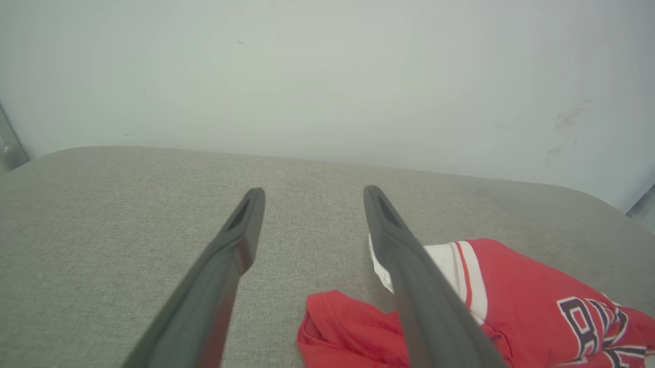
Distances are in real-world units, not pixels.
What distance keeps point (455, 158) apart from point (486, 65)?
0.241 m

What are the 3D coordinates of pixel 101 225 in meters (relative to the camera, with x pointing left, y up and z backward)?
(0.240, -0.053, -0.256)

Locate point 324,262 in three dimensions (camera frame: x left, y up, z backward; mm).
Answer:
(2, -89, -254)

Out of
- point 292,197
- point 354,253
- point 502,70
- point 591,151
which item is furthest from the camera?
point 591,151

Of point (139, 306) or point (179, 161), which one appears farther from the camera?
point (179, 161)

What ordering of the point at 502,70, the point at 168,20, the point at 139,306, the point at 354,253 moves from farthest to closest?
1. the point at 502,70
2. the point at 168,20
3. the point at 354,253
4. the point at 139,306

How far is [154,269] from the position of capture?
0.729 ft

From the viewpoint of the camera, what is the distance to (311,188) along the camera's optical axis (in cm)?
36.7

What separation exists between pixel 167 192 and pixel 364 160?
46.5 cm

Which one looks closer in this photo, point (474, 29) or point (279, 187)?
point (279, 187)

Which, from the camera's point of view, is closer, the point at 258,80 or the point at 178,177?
the point at 178,177

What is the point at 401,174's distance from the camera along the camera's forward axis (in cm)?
45.6

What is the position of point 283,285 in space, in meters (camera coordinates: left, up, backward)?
(0.039, -0.101, -0.227)

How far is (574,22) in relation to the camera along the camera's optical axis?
526 mm

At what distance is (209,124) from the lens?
1.904 ft

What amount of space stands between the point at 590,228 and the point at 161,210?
64.0 cm

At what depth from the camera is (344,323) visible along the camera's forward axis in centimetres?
18.0

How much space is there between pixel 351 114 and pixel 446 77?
235mm

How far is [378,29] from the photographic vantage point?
509mm

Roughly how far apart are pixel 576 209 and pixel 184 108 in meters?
0.827

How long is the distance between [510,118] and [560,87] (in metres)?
0.138

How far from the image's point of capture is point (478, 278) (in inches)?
7.93

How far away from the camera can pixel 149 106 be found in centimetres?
54.8
